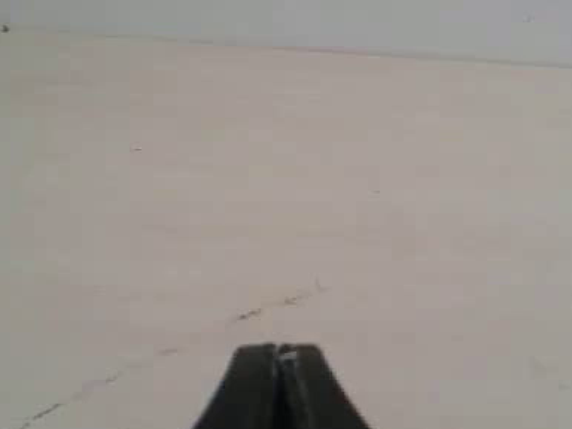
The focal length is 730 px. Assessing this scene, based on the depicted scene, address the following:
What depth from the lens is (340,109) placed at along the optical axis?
591 mm

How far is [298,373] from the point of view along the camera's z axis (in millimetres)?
104

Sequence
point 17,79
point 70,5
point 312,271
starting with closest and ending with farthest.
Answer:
point 312,271 → point 17,79 → point 70,5

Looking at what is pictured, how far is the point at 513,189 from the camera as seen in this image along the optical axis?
512 mm

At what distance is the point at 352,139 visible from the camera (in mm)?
552

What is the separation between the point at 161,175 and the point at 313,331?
0.558ft

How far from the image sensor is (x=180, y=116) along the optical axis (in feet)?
1.843

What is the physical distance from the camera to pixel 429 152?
1.788 ft

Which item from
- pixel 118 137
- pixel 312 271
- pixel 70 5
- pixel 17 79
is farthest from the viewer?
pixel 70 5

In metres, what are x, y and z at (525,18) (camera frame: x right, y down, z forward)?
(0.215, -0.176, 0.665)

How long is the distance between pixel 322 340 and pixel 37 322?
0.147m

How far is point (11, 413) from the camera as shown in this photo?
0.330 meters

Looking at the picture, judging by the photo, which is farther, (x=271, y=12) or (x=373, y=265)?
(x=271, y=12)

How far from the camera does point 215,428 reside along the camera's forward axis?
89 millimetres

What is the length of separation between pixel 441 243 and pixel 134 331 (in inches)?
7.74

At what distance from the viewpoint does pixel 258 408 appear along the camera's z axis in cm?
9.3

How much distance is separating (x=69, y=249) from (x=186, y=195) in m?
0.087

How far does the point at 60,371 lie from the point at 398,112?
35.1 centimetres

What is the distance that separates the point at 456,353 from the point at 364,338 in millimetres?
48

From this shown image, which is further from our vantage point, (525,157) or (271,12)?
(271,12)

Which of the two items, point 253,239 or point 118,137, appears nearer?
point 253,239

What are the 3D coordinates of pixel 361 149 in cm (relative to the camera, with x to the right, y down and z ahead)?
(5.6, -4.8, 54.1)

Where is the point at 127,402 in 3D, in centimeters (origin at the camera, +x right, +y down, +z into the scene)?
(-7.3, 8.7, 34.0)
